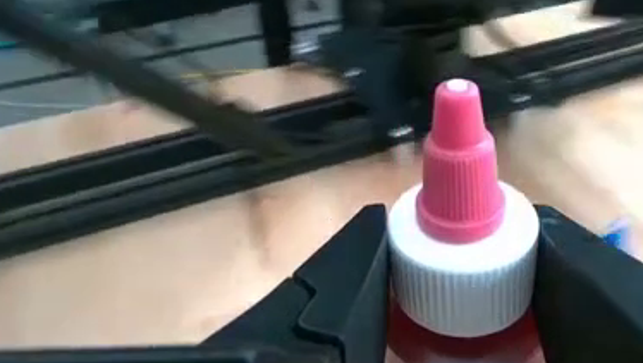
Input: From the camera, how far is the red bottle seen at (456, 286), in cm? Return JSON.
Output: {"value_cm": 8.5}
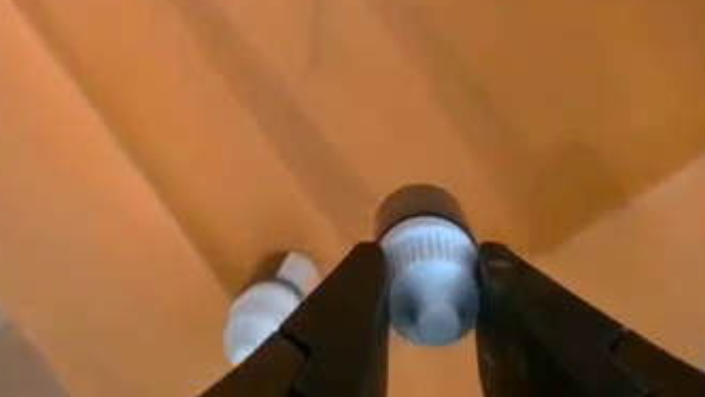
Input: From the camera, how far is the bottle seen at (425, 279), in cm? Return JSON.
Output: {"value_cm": 10.2}
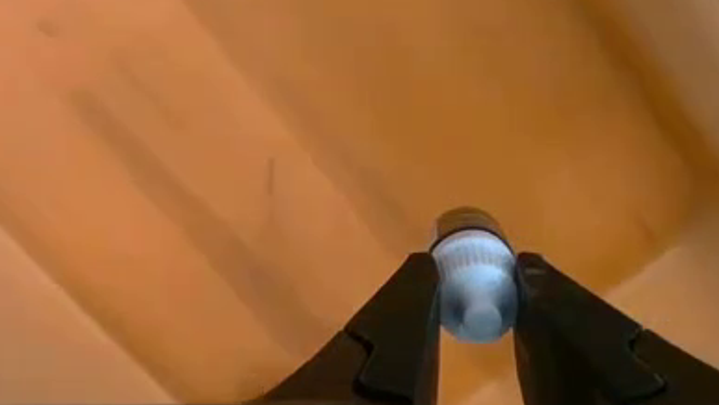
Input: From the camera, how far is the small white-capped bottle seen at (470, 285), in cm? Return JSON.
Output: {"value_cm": 10.1}
